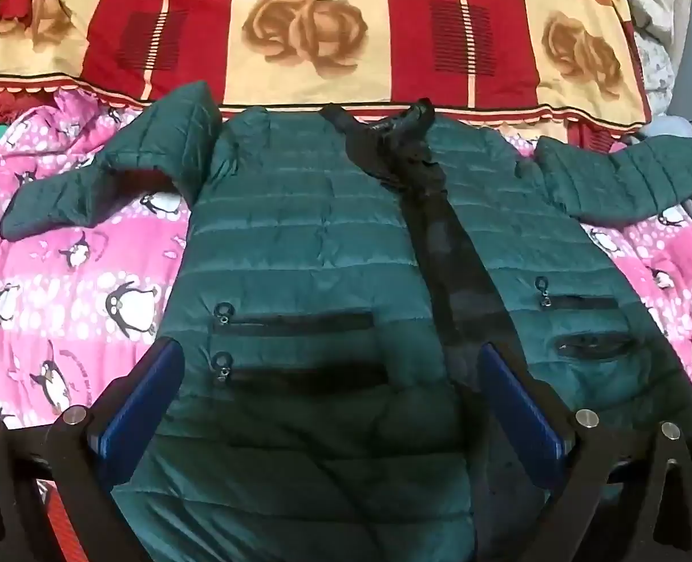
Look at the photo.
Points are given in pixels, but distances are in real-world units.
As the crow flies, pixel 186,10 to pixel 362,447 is 69 cm.
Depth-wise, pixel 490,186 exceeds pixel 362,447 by 21 cm.
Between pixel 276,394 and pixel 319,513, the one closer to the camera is pixel 319,513.
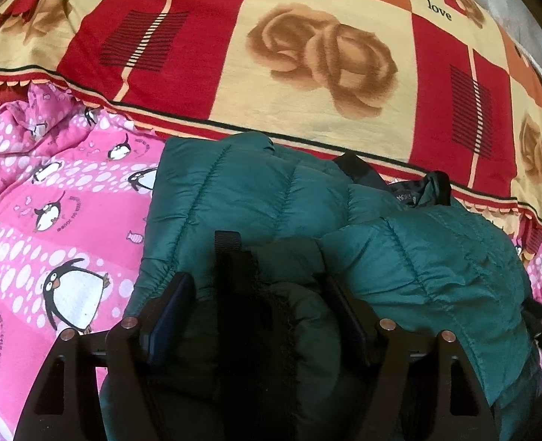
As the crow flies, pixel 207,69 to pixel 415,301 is 33 cm.
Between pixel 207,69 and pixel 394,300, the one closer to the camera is pixel 394,300.
